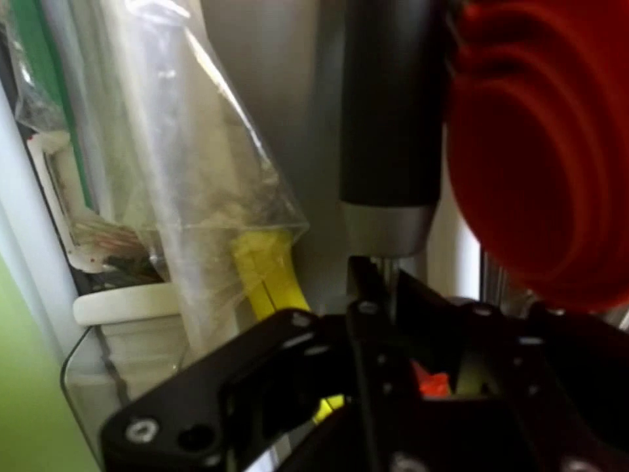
Checking: how far is the black-handled utensil @ (392, 111) from my camera right now? Tell me briefly.
About 0.132 m from the camera.
Estimate the real-world distance between the black-handled utensil @ (392, 111) and the spot at (230, 292). Answer in a sentence.
They're about 0.095 m apart.
Compare the depth of the spot at (367, 423) and the spot at (78, 161). Which is farther? Answer in a sentence.
The spot at (78, 161) is farther.
distance camera the spot at (230, 292)
Answer in a sentence.
It's 0.187 m away.
Between the spot at (251, 267) and the spot at (174, 204), what's the distance? Answer in a sentence.
They're about 0.037 m apart.
Estimate depth: the spot at (54, 171). Tell me briefly.
Roughly 0.202 m from the viewpoint.
What is the distance between the camera and the spot at (251, 267)? Tell me briefly.
0.183 m, roughly.
